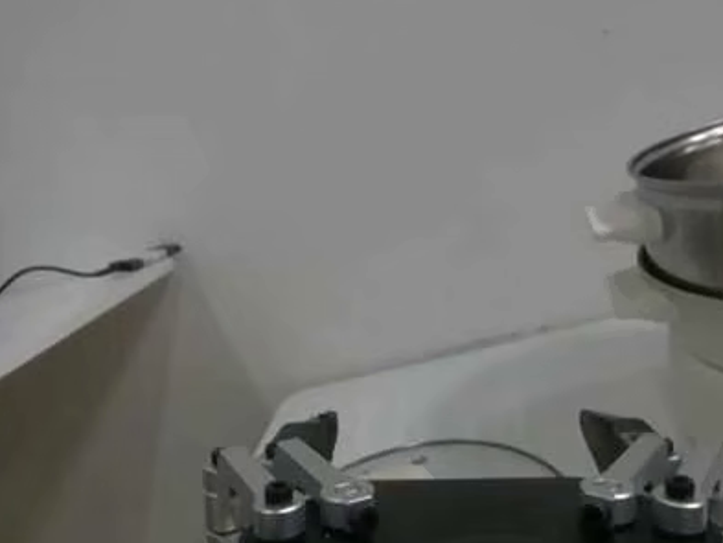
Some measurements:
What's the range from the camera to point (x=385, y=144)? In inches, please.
27.6 inches
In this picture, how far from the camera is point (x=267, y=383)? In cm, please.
80.6 centimetres
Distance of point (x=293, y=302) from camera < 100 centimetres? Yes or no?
yes
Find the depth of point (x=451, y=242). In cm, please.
72.0 centimetres
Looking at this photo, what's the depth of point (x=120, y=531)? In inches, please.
35.5 inches
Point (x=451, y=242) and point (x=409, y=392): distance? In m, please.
0.185 metres
